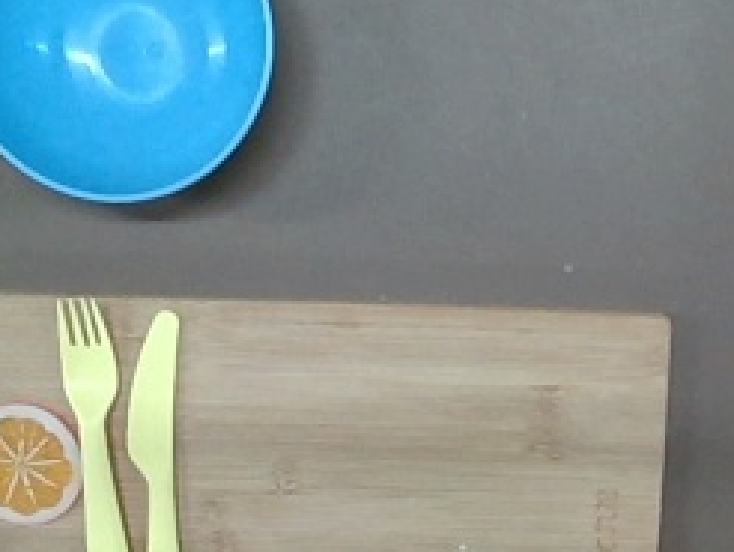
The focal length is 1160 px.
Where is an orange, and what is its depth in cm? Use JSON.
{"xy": [19, 449], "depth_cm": 54.1}
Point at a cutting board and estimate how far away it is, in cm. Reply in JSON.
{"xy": [416, 499], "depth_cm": 55.3}
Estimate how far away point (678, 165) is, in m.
0.538
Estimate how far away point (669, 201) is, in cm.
54.1
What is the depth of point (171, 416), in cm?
54.1
